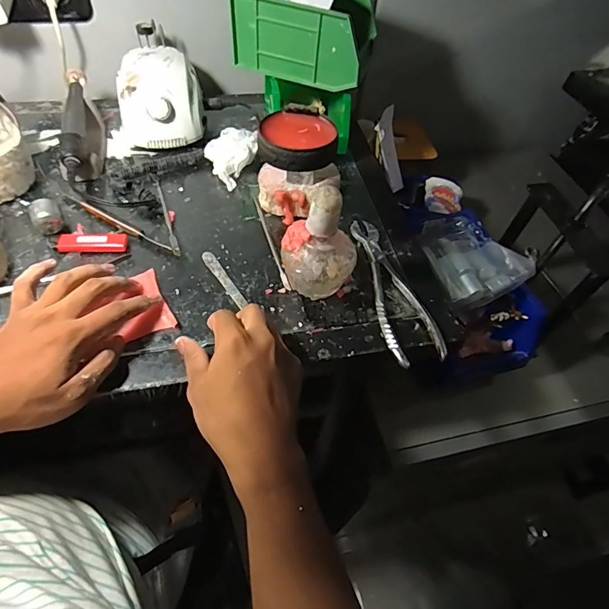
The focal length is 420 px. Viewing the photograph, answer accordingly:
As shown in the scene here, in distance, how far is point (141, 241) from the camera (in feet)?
1.534

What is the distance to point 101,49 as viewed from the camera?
23.52 inches

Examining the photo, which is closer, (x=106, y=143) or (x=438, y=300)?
(x=438, y=300)

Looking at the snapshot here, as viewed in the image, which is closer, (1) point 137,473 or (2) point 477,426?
(1) point 137,473

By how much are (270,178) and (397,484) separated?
2.667 feet

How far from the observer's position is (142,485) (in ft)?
1.613

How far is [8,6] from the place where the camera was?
53.0 cm

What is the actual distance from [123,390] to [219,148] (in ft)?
1.068

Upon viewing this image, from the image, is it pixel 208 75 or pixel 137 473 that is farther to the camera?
pixel 208 75

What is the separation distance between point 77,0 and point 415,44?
0.510 meters

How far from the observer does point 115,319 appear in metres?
0.365

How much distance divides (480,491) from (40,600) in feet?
3.163

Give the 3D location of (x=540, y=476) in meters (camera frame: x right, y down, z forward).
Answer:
(0.565, 0.411, 1.002)

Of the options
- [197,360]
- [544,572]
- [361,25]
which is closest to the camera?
[197,360]

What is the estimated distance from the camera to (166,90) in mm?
525

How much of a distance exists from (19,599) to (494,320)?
525 mm

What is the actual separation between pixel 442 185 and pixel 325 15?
0.322 meters

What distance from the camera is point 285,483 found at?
307 millimetres

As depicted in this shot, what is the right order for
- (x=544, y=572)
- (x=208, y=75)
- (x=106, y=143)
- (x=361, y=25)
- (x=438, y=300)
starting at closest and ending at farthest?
(x=438, y=300)
(x=361, y=25)
(x=106, y=143)
(x=208, y=75)
(x=544, y=572)

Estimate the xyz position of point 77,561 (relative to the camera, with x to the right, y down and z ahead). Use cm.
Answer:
(-18.9, 21.3, 34.9)

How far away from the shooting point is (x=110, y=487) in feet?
1.543

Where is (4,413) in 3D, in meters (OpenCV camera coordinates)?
(-0.227, 0.083, 0.318)

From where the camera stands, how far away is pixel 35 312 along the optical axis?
35.4cm
